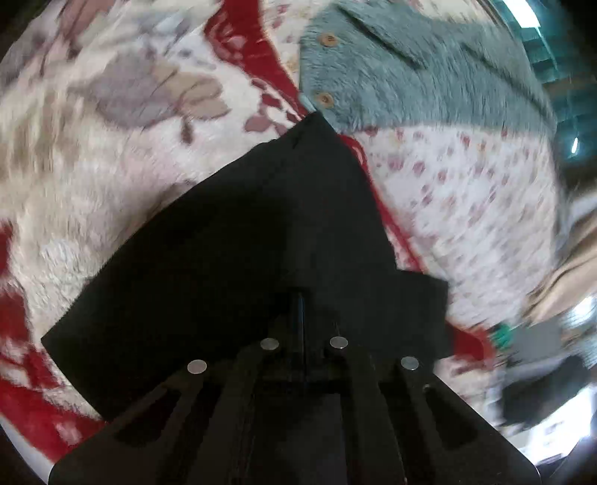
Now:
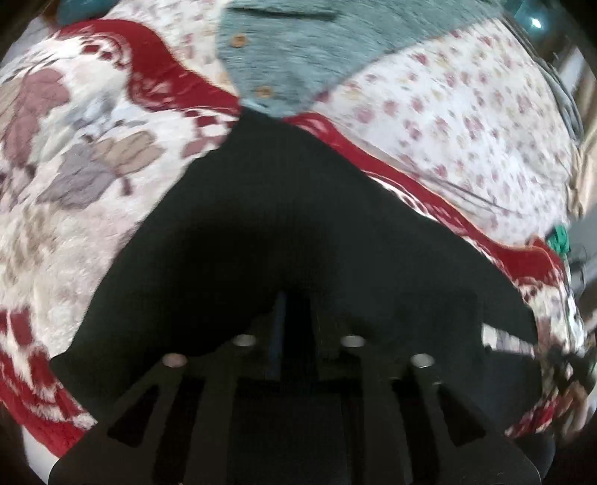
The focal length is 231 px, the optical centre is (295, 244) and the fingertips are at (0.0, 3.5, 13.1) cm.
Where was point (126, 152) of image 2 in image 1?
[191, 90]
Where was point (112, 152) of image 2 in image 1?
[175, 82]
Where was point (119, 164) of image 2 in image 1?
[181, 100]
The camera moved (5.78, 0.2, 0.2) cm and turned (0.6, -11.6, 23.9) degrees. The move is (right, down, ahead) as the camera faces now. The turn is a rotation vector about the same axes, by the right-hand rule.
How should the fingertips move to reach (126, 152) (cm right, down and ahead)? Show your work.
Match in image 1: (191, 90)
Lens distortion: too large to triangulate
Depth ≈ 15.4 cm
Right of the camera ≈ -15.2 cm
Down from the camera ≈ -8.3 cm
Offset = (right, down, depth) − fingertips = (-15.2, -8.3, 15.4) − (0.0, 3.5, 13.1) = (-15.2, -11.8, 2.3) cm
Would the fingertips close on that exact spot? no
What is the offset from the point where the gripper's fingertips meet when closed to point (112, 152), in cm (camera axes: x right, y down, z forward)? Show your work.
Match in image 1: (175, 82)
Lens distortion: too large to triangulate
Depth ≈ 15.0 cm
Right of the camera ≈ -16.9 cm
Down from the camera ≈ -8.5 cm
Offset = (right, down, depth) − fingertips = (-16.9, -8.5, 15.0) − (0.0, 3.5, 13.1) = (-16.9, -12.0, 1.9) cm
Would the fingertips close on that exact spot? no
